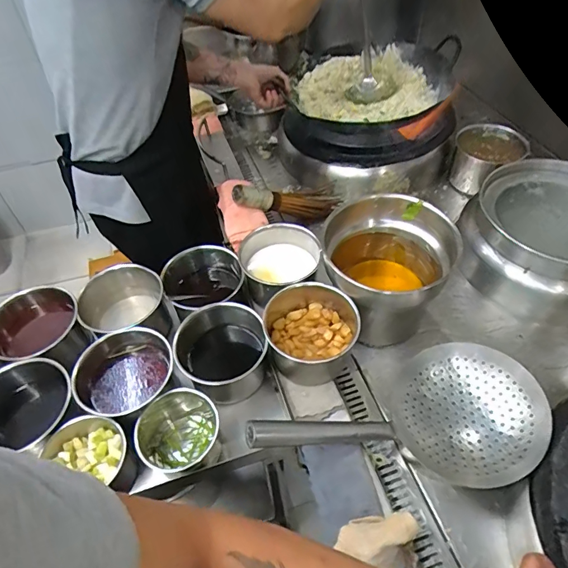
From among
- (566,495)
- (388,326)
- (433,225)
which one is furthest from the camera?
(388,326)

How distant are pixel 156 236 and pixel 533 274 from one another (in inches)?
38.63

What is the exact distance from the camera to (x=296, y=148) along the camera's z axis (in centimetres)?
111.0

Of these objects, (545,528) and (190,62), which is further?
(190,62)

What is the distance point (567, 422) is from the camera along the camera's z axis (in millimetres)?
623

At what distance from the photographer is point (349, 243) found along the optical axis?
2.761 feet

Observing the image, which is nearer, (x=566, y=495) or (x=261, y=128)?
(x=566, y=495)

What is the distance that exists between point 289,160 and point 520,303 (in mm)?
661

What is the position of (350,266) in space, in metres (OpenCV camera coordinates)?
(0.138, -0.036, 0.872)

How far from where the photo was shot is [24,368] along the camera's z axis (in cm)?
70.8

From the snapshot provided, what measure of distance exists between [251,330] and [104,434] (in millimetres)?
295

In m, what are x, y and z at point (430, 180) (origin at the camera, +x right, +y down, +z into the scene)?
(0.389, -0.274, 1.119)

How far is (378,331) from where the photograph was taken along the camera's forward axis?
820 millimetres

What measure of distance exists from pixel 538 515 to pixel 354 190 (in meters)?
0.77

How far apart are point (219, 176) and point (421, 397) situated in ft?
2.37

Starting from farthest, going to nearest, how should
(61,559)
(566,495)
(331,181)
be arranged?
(331,181) → (566,495) → (61,559)

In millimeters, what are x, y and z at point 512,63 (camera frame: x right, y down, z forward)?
(658, -633, 1212)

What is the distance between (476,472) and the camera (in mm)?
639

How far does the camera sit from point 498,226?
86.8 cm

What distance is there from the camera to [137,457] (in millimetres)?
634

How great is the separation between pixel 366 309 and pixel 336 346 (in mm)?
83

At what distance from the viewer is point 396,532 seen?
1.738 feet

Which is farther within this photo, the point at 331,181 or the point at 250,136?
the point at 250,136
